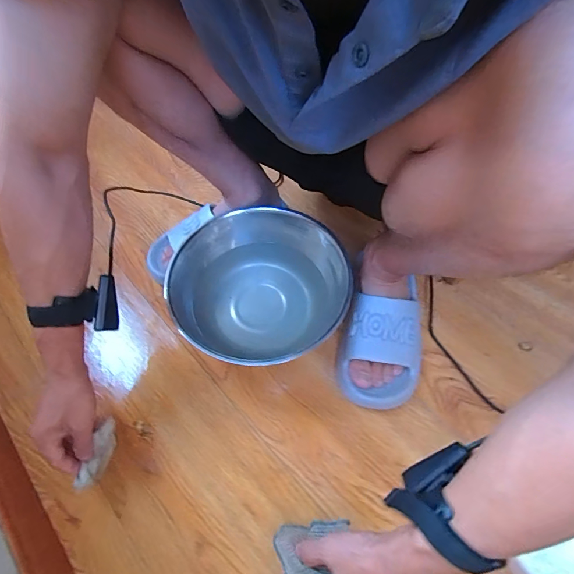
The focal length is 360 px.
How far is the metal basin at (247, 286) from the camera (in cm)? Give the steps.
Edge pixels: (163, 286), (353, 286)
Actual size ≈ 29.1 cm
Size in the image = 353 - 163 = 190 px
Distance = focal length × actual size / size in the image = 360 × 29.1 / 190 = 55.1 cm
